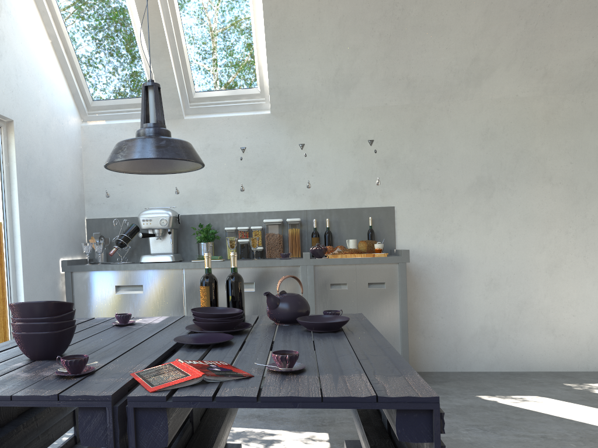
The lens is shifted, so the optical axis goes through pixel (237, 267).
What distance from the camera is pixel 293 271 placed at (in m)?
4.10

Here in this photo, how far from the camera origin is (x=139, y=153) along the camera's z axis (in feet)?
6.57

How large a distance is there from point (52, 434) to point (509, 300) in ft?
12.6

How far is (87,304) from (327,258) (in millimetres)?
2052

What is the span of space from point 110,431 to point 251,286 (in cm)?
292

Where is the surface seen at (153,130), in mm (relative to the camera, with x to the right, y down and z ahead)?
(-335, -569, 2125)

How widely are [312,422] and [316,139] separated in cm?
250

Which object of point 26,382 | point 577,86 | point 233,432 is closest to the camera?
point 26,382

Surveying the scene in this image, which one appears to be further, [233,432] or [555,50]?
[555,50]

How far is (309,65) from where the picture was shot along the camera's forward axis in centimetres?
424

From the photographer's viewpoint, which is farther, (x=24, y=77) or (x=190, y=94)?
(x=190, y=94)

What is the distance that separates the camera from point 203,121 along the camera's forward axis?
468 cm

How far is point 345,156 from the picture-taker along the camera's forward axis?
454 cm

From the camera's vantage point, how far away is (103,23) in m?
4.26

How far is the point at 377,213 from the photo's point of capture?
4.52m

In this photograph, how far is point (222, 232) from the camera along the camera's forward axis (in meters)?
4.70

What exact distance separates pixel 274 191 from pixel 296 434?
2274mm

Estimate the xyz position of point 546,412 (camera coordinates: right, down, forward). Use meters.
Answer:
(2.06, 0.96, 3.40)

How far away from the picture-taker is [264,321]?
99.8 inches

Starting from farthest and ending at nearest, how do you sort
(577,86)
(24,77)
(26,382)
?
(577,86), (24,77), (26,382)

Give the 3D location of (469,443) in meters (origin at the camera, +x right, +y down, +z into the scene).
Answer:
(1.33, 1.00, 2.92)

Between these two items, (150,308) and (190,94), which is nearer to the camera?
(150,308)

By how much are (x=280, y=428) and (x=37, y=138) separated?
283cm
